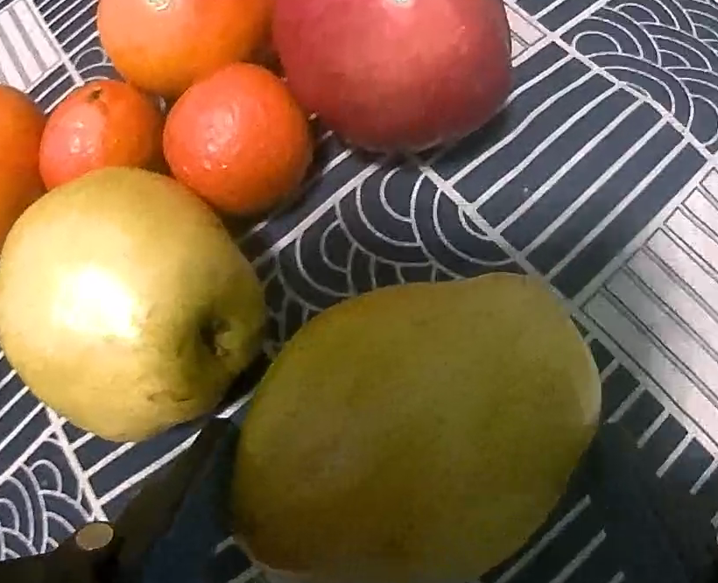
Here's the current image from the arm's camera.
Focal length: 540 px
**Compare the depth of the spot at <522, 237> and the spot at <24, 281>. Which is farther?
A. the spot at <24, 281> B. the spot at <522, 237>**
B

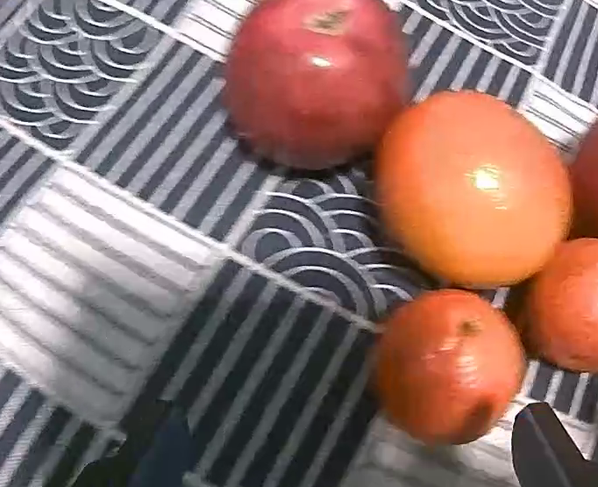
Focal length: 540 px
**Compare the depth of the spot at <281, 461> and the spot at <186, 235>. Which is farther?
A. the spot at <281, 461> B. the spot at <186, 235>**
B

